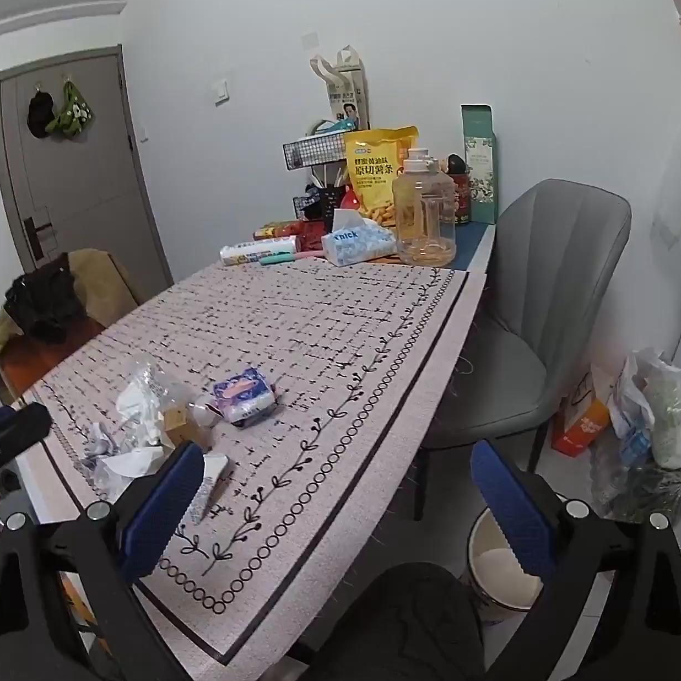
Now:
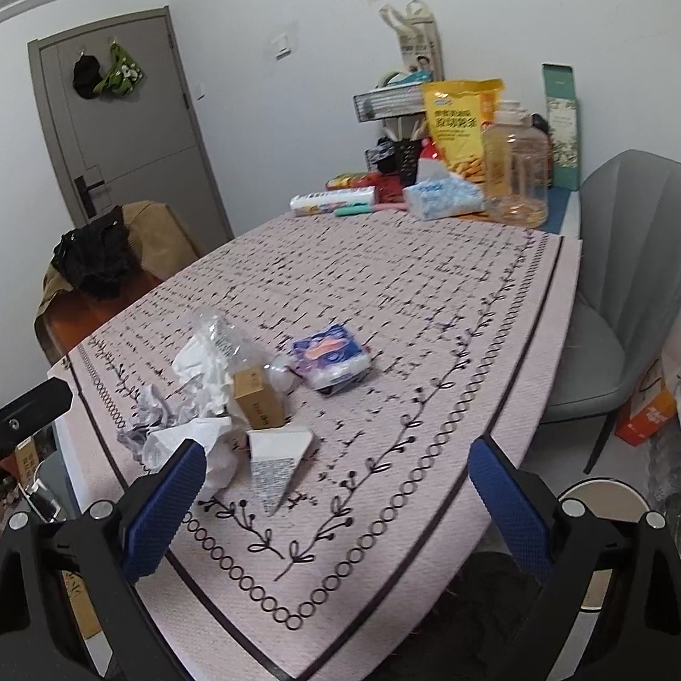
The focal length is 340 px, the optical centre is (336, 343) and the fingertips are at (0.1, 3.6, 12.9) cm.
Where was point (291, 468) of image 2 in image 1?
[210, 485]
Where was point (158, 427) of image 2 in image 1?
[106, 455]
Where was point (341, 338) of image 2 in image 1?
[252, 379]
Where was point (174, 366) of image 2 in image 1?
[117, 407]
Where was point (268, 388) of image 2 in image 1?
[191, 423]
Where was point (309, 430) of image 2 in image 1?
[225, 456]
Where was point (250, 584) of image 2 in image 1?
[184, 579]
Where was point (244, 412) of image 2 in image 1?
[173, 442]
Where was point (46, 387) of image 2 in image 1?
[25, 412]
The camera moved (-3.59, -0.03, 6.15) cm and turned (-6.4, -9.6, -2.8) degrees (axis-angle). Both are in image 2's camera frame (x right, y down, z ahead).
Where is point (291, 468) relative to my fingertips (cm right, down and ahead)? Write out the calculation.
Same point in image 1: (210, 485)
Lens distortion: too large to triangulate
Depth ≈ 22.5 cm
Right of the camera ≈ -3.2 cm
Down from the camera ≈ 8.7 cm
Offset = (right, down, depth) − fingertips = (-3.2, 8.7, 22.5) − (0.1, 3.6, 12.9) = (-3.3, 5.1, 9.6) cm
If I closed now, would that point be between the fingertips? no
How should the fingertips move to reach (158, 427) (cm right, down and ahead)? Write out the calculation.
Same point in image 1: (106, 455)
Lens distortion: too large to triangulate
Depth ≈ 23.8 cm
Right of the camera ≈ -14.2 cm
Down from the camera ≈ 6.7 cm
Offset = (right, down, depth) − fingertips = (-14.2, 6.7, 23.8) − (0.1, 3.6, 12.9) = (-14.3, 3.1, 10.9) cm
If I closed now, would that point be between the fingertips? no
